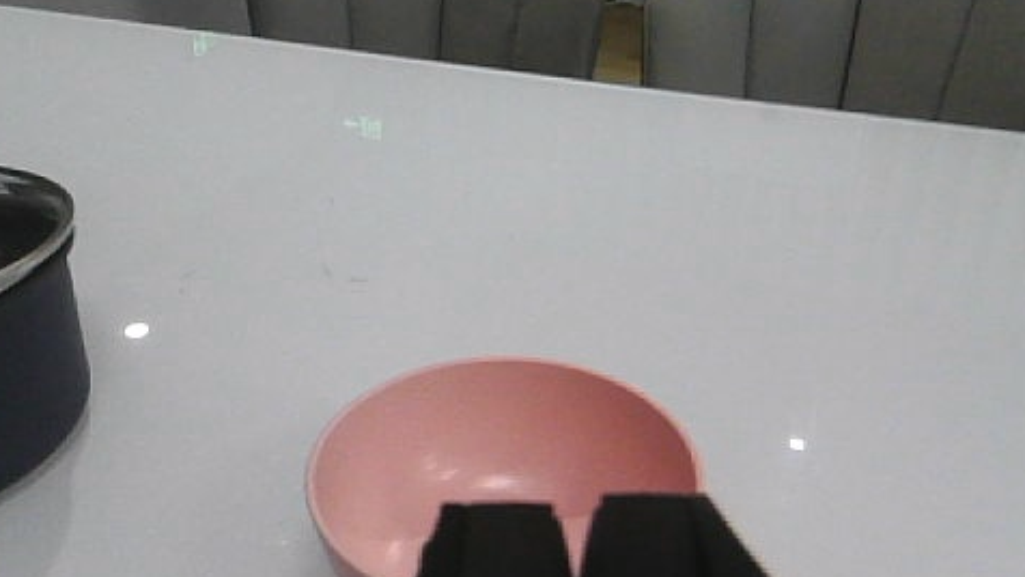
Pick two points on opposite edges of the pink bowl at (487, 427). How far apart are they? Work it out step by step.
Real size ≈ 13.0 cm
Opposite edges: (315, 519), (670, 421)
Apparent size = sqrt((670 - 315)^2 + (519 - 421)^2) = 368 px
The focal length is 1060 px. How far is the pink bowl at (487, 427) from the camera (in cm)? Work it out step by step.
Distance = focal length * real size / apparent size = 1060 * 13.0 / 368 = 37.4 cm
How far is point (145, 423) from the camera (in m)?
0.467
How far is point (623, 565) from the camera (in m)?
0.100
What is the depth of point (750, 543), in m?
0.416
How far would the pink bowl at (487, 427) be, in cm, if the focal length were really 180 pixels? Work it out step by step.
Distance = focal length * real size / apparent size = 180 * 13.0 / 368 = 6.4 cm
